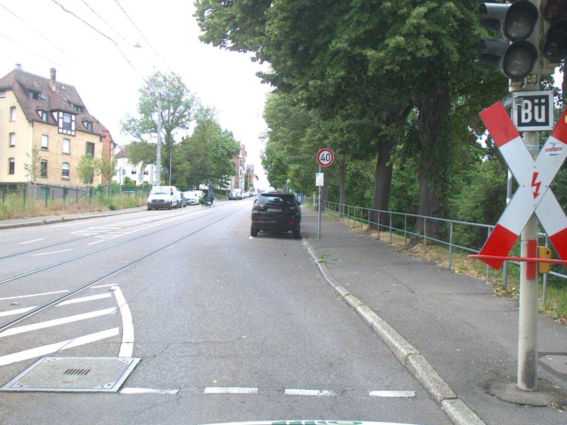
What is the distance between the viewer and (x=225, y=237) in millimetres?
19288

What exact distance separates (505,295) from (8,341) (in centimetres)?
636

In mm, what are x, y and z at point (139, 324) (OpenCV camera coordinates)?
(-1662, 1234, 6636)

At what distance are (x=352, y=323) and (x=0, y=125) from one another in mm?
73997

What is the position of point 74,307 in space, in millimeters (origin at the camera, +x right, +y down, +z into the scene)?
(-2711, 1184, 7462)

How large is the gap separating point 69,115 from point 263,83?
66860 millimetres

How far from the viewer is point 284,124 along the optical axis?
115ft

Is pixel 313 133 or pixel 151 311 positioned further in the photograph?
pixel 313 133

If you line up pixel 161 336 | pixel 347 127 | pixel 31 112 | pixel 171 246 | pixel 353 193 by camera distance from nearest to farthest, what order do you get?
pixel 161 336
pixel 171 246
pixel 347 127
pixel 353 193
pixel 31 112

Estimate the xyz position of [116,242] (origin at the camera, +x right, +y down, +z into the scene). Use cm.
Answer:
(-482, 83, 1659)

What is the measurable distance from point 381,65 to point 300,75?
4194mm

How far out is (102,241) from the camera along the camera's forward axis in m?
16.9

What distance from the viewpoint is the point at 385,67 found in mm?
10387

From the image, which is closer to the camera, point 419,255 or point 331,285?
point 331,285

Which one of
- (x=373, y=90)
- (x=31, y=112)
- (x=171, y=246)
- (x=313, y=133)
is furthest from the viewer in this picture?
(x=31, y=112)

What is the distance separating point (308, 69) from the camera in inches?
479

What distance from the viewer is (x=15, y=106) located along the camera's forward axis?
69755 millimetres

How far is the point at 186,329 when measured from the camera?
6.43m

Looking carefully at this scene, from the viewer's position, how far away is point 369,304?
7.68 meters

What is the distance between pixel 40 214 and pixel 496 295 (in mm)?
25330

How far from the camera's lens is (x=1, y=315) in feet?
23.1

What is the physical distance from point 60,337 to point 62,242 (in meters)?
11.5

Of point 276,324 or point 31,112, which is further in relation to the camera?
point 31,112
